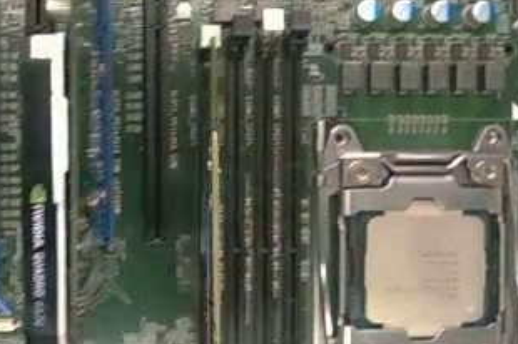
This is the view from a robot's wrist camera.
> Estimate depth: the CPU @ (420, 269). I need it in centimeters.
23.5 cm from the camera.
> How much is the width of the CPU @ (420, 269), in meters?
Around 0.044 m across.
